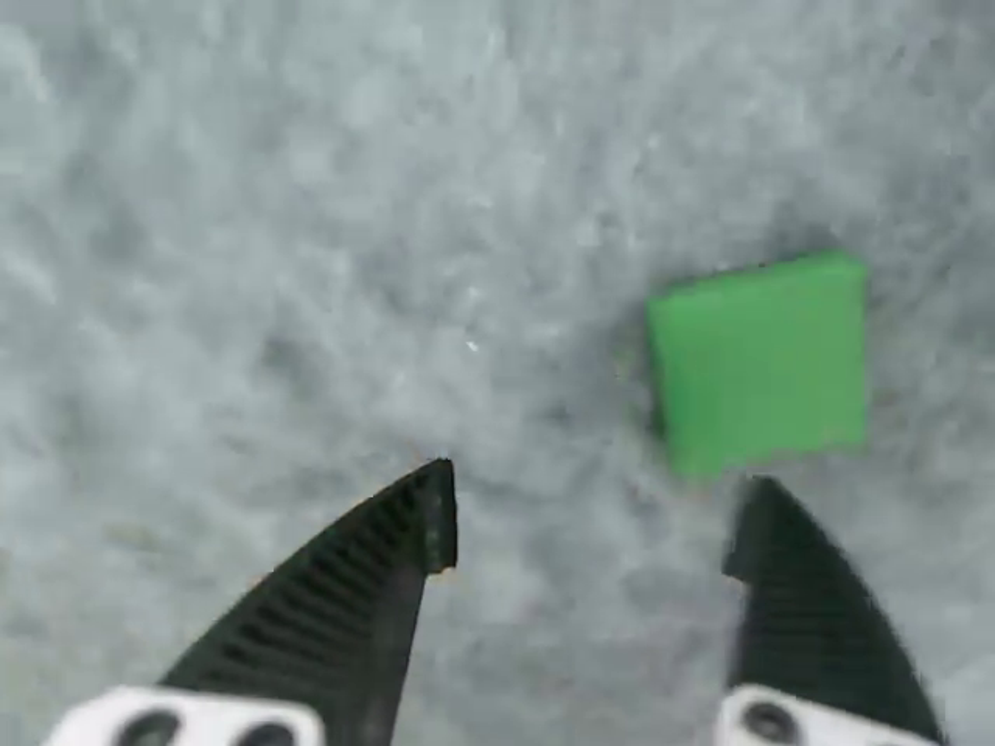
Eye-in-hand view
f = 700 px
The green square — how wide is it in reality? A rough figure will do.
4 cm

